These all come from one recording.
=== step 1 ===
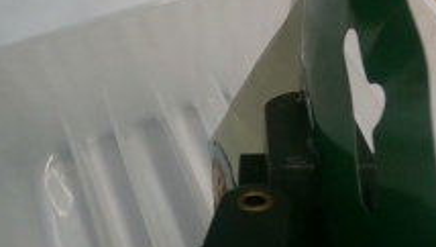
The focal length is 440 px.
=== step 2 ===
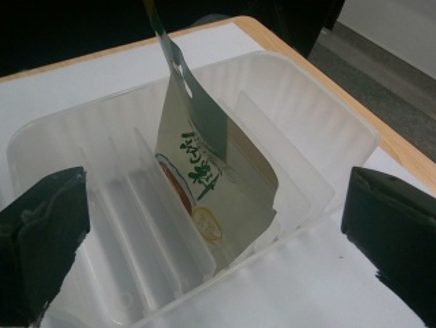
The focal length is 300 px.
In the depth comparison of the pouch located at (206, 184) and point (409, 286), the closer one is point (409, 286).
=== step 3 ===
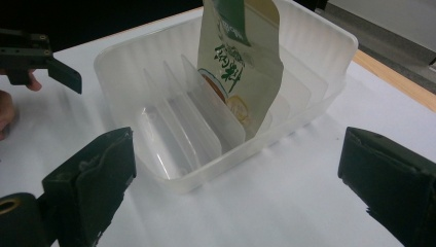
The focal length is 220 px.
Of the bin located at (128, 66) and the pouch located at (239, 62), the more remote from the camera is the bin.
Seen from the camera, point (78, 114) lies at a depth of 0.286m.
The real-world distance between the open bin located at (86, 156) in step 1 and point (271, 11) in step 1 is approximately 0.142m.
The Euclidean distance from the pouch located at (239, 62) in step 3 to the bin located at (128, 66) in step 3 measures 0.122m.
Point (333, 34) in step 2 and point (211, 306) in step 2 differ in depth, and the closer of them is point (211, 306) in step 2.
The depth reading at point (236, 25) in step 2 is 0.480m.
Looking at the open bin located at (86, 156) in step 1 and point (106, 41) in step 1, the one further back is the open bin located at (86, 156) in step 1.
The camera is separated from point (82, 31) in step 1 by 0.216m.
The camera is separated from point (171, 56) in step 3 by 0.256m.
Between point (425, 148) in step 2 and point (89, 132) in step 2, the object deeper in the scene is point (425, 148) in step 2.
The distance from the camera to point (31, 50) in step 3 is 0.220m.
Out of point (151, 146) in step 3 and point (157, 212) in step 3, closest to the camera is point (157, 212) in step 3.
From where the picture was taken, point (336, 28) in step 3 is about 0.234m away.
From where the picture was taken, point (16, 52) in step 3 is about 0.213m away.
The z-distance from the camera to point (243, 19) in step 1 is 0.248m.
